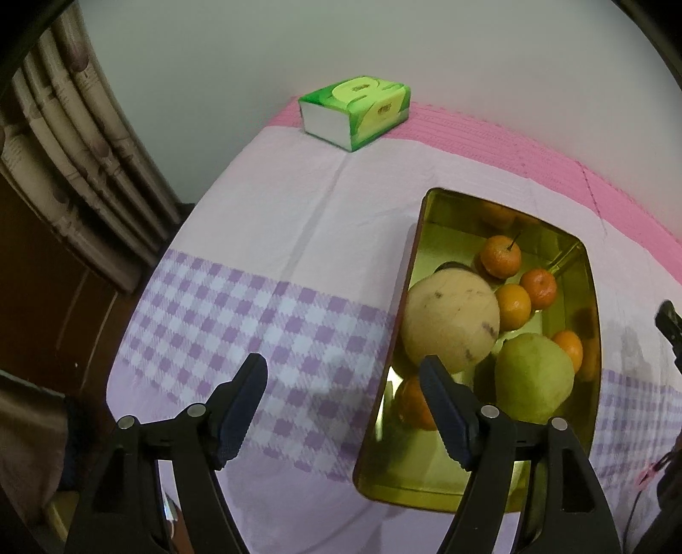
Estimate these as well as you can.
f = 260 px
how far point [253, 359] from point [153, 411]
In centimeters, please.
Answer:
16.9 cm
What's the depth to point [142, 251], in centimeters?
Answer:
76.2 cm
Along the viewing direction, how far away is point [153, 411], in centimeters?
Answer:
16.9 cm
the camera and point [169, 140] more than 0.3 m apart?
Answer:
yep
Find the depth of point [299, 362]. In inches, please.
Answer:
7.4 in
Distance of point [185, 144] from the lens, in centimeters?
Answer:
59.2 cm
